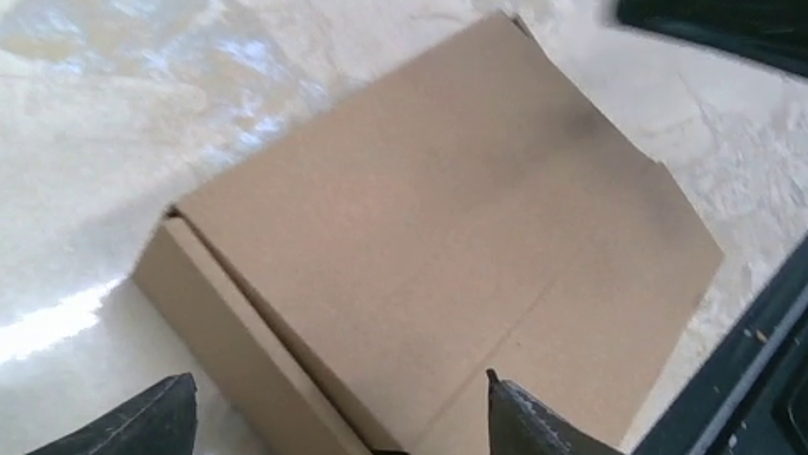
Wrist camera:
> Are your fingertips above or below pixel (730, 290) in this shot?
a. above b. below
b. below
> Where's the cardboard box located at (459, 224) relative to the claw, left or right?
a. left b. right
b. right
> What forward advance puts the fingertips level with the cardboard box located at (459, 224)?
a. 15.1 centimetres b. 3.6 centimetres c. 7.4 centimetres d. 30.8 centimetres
c. 7.4 centimetres
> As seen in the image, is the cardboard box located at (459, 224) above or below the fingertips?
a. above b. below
a. above
